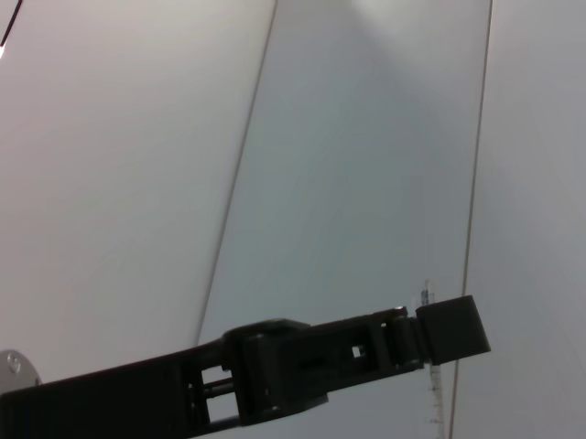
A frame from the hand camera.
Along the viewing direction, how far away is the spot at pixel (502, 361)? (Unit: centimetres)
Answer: 48.3
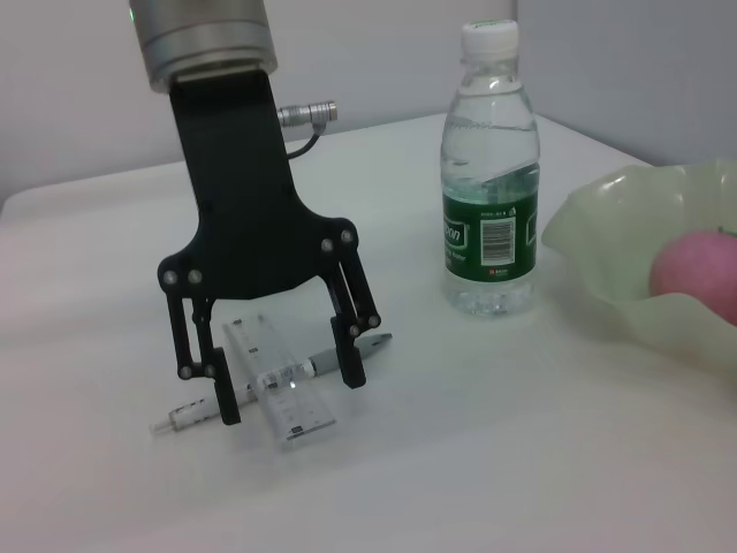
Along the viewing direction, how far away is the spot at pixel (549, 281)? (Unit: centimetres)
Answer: 48.7
